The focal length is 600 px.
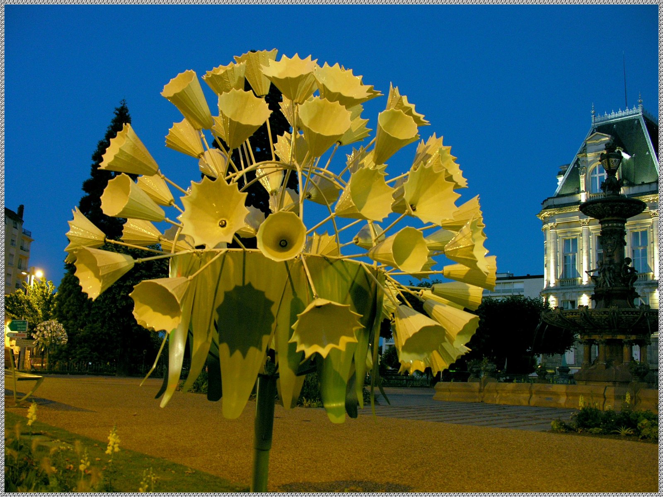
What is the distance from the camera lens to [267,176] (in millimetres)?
3662

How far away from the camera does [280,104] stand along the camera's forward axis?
3.48 meters

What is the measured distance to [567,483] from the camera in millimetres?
6801

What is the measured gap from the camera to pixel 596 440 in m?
11.2

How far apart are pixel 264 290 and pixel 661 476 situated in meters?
5.76

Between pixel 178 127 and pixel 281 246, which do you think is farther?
pixel 178 127

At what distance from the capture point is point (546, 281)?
53.3 metres

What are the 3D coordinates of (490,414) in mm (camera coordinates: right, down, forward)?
(4328, 4519, 16422)

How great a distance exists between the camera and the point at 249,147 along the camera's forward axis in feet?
10.5

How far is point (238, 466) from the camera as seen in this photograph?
720cm

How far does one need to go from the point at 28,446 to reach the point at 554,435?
9335mm

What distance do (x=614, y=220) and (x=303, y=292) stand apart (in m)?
20.1

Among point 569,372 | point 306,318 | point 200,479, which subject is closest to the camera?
point 306,318

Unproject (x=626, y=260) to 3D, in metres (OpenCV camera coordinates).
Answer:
(9.89, 0.40, 20.28)

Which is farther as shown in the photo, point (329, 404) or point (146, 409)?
point (146, 409)

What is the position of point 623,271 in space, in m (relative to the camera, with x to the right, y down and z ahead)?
(9.67, 0.76, 20.02)

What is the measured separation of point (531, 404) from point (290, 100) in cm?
2024

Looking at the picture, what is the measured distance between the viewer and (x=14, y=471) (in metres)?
4.77

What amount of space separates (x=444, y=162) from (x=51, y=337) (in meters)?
28.9

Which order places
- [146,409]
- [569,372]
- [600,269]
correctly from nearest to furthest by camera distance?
[146,409], [600,269], [569,372]

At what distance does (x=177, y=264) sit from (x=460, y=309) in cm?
134

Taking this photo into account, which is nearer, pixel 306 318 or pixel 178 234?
pixel 306 318

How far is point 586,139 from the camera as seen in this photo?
5306cm
